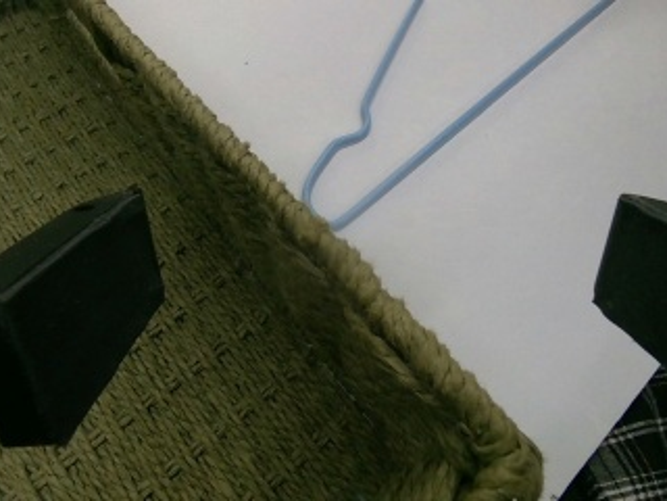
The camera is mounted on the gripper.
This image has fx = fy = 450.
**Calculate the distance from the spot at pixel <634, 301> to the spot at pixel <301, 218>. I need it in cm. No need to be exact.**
Roughly 6 cm in a straight line.

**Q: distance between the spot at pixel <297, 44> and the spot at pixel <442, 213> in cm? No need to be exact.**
About 15 cm apart.

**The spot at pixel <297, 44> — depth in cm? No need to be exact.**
Roughly 30 cm from the viewpoint.

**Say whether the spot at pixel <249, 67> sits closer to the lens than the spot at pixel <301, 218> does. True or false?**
false

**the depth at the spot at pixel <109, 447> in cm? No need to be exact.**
That's 18 cm.

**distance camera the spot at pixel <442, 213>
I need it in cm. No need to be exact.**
It's 24 cm away.

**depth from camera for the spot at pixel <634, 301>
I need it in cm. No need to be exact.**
The camera is 8 cm from the spot at pixel <634, 301>.

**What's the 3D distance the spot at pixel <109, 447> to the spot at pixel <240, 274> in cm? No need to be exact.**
They're about 9 cm apart.

